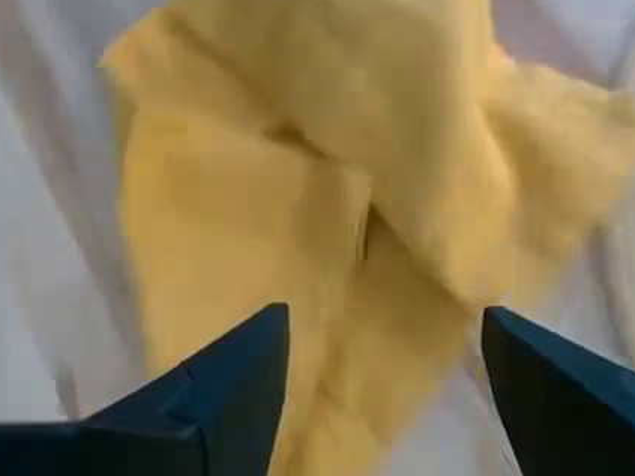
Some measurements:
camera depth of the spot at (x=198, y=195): 22.3 cm.
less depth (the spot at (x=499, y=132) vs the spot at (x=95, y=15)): The spot at (x=499, y=132).
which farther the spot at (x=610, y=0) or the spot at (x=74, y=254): The spot at (x=74, y=254).
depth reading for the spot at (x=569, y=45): 19.8 cm.
